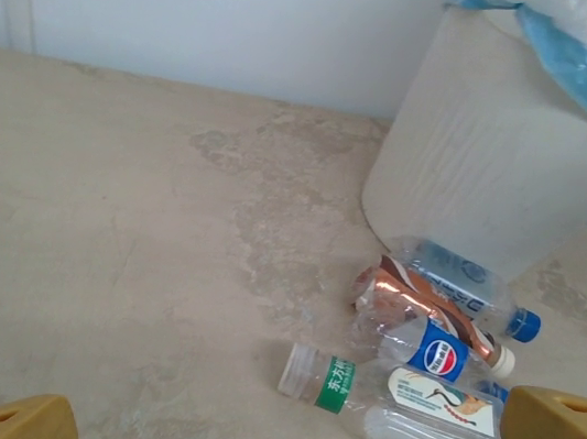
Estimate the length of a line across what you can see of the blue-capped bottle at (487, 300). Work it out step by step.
Physical span ≈ 15.9 cm
Opposite edges: (409, 236), (533, 338)
Span in pixels = √((533 − 409)² + (338 − 236)²) = 161 px
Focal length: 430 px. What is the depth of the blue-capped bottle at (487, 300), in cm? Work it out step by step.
Distance from the camera = focal length × physical span ÷ span in pixels = 430 × 15.9 ÷ 161 = 42.5 cm
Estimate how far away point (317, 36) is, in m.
0.62
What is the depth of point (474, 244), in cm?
43.6
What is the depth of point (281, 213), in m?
0.48
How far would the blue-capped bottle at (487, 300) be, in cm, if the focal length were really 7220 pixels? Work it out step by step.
Distance from the camera = focal length × physical span ÷ span in pixels = 7220 × 15.9 ÷ 161 = 713.0 cm
